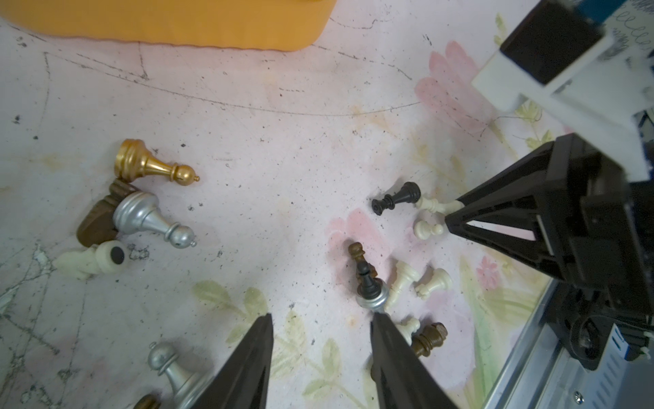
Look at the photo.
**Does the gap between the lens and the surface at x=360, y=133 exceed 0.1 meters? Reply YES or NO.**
YES

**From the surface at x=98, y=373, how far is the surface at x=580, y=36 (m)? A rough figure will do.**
0.28 meters

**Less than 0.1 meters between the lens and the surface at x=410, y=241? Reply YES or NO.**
NO

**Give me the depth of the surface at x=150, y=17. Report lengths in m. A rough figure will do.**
0.14 meters

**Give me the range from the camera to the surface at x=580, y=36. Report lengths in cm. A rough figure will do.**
9 centimeters

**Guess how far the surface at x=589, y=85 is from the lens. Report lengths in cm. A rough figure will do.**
9 centimeters

